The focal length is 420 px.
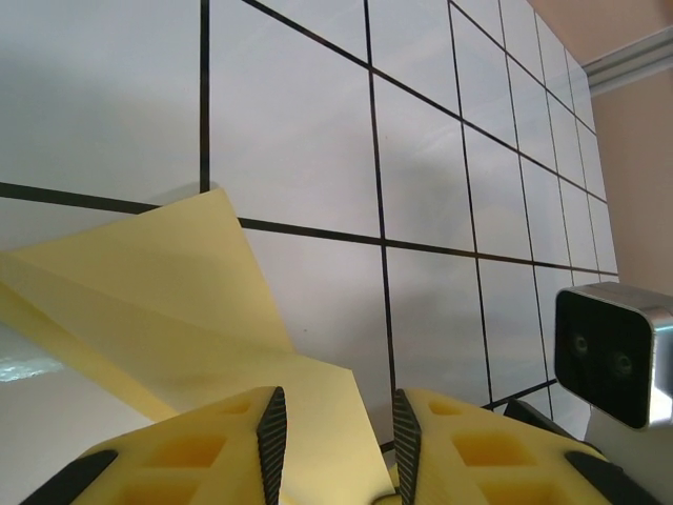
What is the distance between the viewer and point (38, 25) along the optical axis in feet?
0.40

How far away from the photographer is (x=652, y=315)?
0.13 metres

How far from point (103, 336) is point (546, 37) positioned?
0.56m

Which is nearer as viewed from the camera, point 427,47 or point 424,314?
point 424,314

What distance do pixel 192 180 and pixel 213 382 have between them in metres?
0.07

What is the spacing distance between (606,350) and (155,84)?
18.3cm

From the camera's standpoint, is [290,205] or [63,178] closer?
[63,178]

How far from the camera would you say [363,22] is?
9.24 inches

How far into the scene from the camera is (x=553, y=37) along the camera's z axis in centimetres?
51.2

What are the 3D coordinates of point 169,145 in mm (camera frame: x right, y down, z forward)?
(-58, -38, 145)

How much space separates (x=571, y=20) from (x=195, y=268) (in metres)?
0.60

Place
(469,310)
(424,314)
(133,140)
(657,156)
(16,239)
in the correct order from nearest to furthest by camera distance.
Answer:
(16,239), (133,140), (424,314), (469,310), (657,156)

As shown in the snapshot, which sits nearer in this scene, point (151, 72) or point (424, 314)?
point (151, 72)

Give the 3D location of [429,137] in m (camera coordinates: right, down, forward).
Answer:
(0.061, -0.075, 0.266)

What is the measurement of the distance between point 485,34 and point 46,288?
14.96 inches

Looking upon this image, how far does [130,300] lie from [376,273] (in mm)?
118

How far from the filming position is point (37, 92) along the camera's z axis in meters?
0.12

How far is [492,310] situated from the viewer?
0.29m

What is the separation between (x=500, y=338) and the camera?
29.3cm

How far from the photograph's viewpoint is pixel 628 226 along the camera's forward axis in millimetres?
604

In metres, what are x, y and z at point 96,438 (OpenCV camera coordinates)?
(-0.067, 0.052, 0.116)

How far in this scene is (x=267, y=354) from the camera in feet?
0.52

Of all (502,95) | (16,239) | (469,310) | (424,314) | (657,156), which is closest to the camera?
(16,239)
